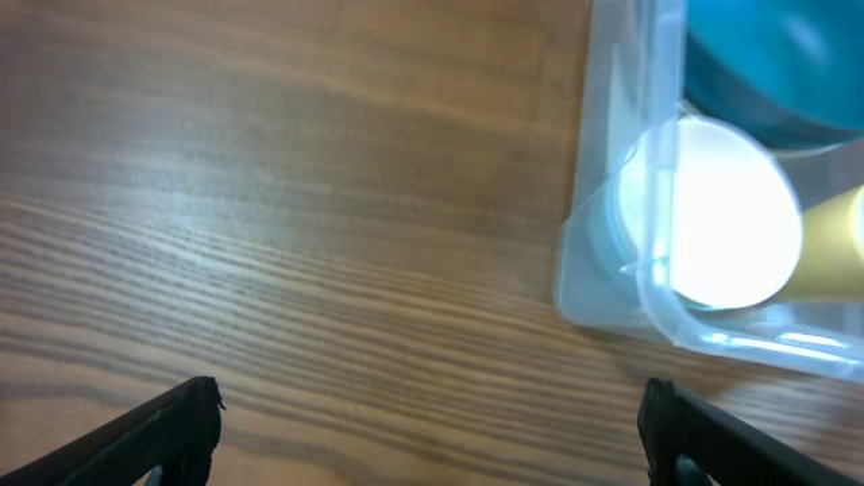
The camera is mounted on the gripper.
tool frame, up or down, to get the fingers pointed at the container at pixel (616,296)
In the gripper's frame, pointing straight at the container at pixel (616,296) requires the gripper to move down.

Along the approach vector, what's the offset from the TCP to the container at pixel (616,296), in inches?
The approach depth from the fingertips to the container at pixel (616,296) is about 6.2 in.

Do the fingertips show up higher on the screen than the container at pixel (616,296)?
No.

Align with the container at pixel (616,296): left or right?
To bring the tool in line with the container at pixel (616,296), nudge it right.

